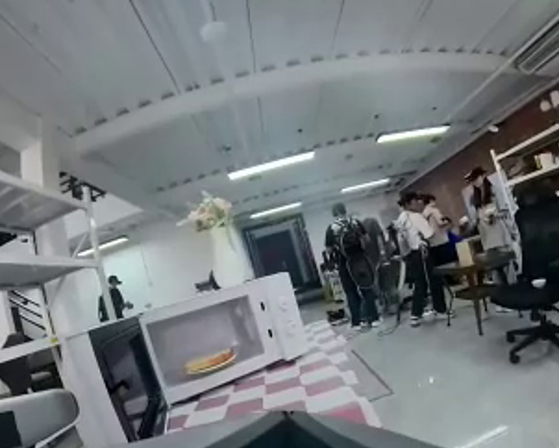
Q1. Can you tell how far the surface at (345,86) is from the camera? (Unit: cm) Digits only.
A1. 317.4

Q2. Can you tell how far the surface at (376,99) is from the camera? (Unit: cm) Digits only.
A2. 354.6

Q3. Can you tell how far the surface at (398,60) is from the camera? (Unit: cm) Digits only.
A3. 267.2

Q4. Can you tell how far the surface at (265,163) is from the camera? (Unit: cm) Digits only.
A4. 382.2

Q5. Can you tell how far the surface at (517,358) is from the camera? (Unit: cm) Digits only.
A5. 139.4

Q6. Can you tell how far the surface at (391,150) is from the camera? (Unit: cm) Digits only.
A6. 487.4

